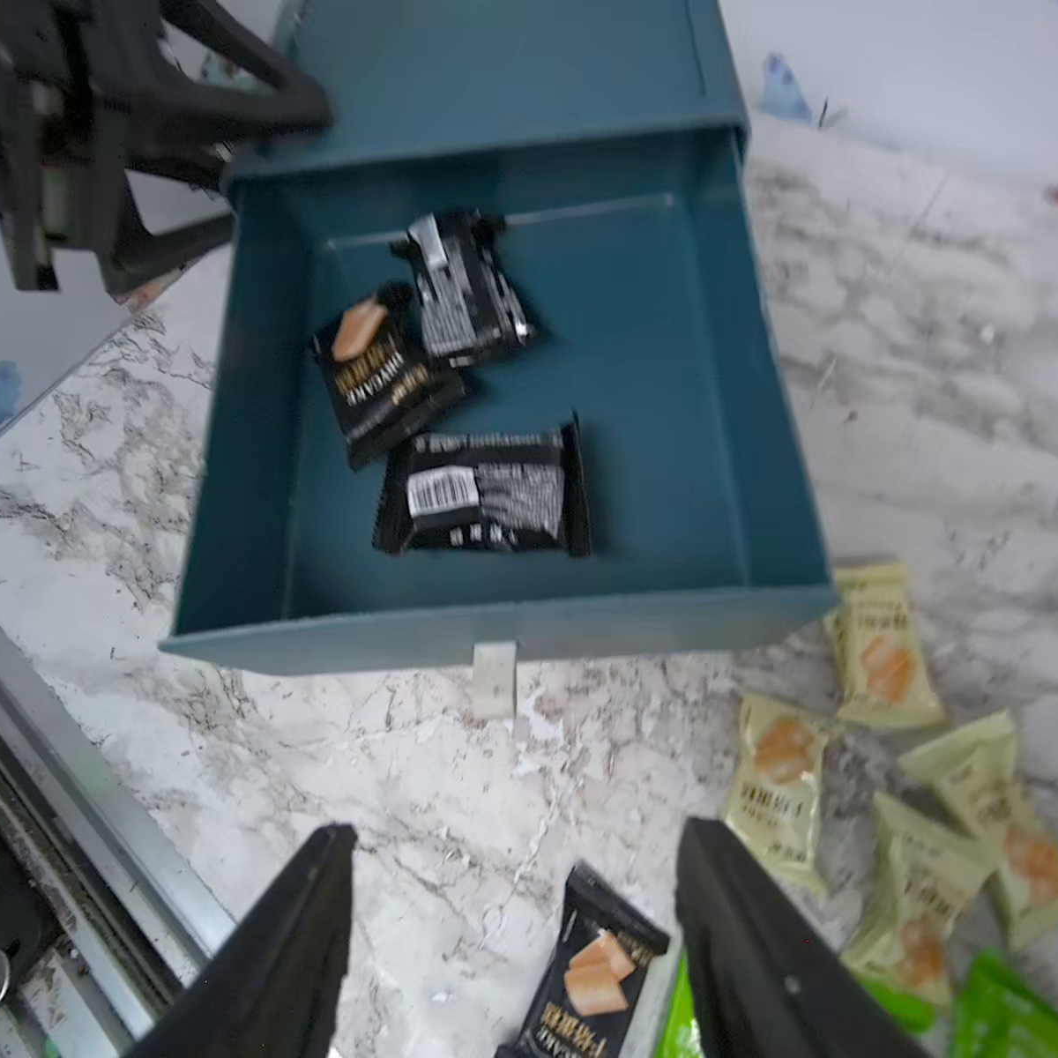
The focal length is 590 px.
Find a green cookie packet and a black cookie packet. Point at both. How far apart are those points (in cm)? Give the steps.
Green cookie packet: at (1006, 1023), depth ≈ 24.2 cm
Black cookie packet: at (477, 324), depth ≈ 24.0 cm
Difference in the image plane ≈ 34.3 cm
Depth difference = 24.2 − 24.0 = 0.2 cm
Straight-line distance = √(difference in the image plane² + depth difference²) = √(34.3² + 0.2²) = 34.3 cm
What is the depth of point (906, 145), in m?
0.495
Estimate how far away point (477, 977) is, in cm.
29.4
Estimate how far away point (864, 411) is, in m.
0.398
